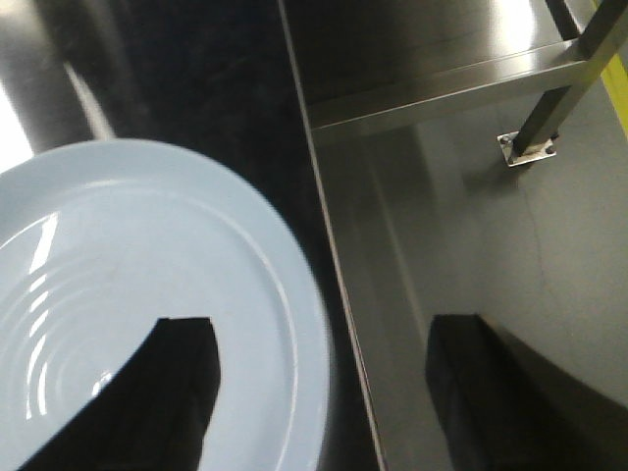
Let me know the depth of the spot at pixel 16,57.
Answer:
25.5 cm
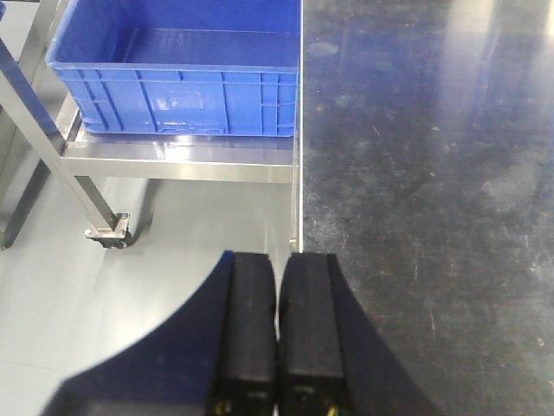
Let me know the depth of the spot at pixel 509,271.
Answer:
24.6 cm
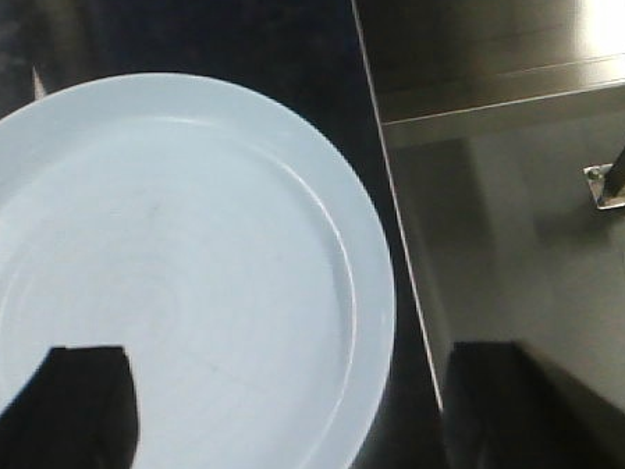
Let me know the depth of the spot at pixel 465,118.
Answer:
73.3 cm
